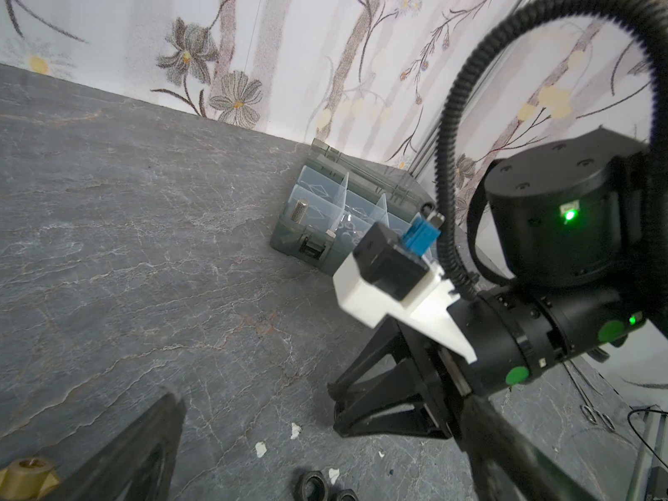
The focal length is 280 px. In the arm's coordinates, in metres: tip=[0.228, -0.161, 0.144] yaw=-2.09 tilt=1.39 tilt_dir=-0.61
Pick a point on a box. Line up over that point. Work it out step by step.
Box: at (284, 236)
Where the gripper would land: (222, 500)
Error right in the picture ≈ 0.007 m
Error up in the picture ≈ 0.219 m
Picture right, in the arm's axes = (cos(yaw), sin(yaw)) = (cos(-2.09), sin(-2.09)) = (-0.496, -0.868)
Picture up, in the arm's axes = (-sin(yaw), cos(yaw)) = (0.868, -0.496)
Move = error right * picture right + error up * picture up = 0.007 * (-0.496, -0.868) + 0.219 * (0.868, -0.496) = (0.187, -0.115) m
Target = tip + move = (0.228, -0.161) + (0.187, -0.115) = (0.415, -0.276) m
Distance to move = sqrt(0.187^2 + (-0.115)^2) = 0.220 m
Lined up to begin with (within 0.02 m)? 0.220 >= 0.02, so no
